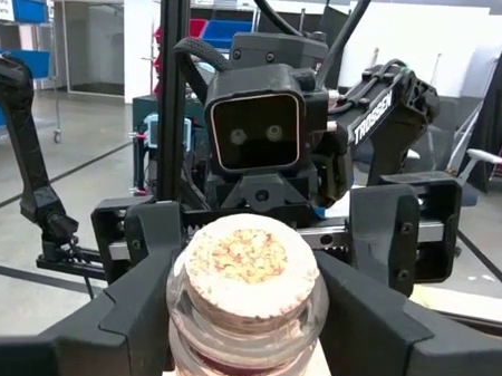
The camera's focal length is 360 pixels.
**Give the distance from the end effector fingertips to the jar at (248,299).**
About 3.3 cm straight-line.

